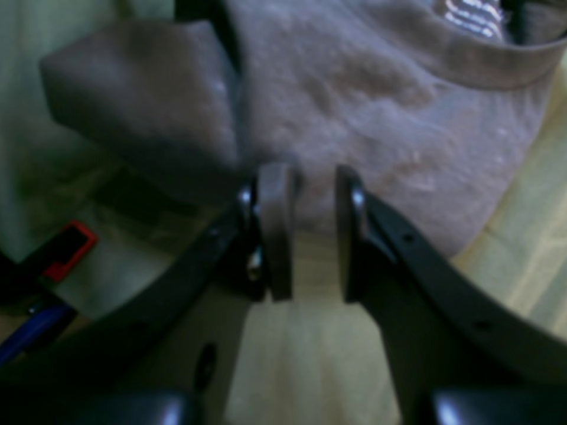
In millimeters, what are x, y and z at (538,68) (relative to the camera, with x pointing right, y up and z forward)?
(122, 69, 143)

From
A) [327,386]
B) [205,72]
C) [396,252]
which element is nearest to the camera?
[396,252]

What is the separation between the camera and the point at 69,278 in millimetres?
193

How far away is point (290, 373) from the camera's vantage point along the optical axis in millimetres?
180

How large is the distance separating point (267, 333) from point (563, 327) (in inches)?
6.86

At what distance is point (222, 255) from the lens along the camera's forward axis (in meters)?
0.079

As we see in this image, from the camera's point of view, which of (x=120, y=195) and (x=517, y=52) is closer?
(x=517, y=52)

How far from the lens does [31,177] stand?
20.0 centimetres

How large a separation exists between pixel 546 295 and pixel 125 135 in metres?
0.235

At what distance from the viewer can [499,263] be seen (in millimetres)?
182

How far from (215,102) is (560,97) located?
0.219 m

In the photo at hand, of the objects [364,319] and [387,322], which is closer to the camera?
[387,322]

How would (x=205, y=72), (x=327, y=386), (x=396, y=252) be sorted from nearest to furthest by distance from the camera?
(x=396, y=252) → (x=205, y=72) → (x=327, y=386)

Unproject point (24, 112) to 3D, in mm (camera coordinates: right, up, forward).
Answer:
(-152, 59, 204)

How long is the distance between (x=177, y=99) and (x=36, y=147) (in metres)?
0.132

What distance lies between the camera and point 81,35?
0.209 m

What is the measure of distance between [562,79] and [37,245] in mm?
337

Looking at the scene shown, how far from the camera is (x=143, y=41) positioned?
0.398 ft

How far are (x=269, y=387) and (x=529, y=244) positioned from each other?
175 millimetres

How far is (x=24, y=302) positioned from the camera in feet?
0.642

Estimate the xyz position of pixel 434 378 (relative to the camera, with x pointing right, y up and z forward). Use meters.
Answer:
(0.030, -0.033, 0.062)

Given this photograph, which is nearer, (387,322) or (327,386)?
(387,322)

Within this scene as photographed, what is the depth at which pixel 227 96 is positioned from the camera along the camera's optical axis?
0.123 meters
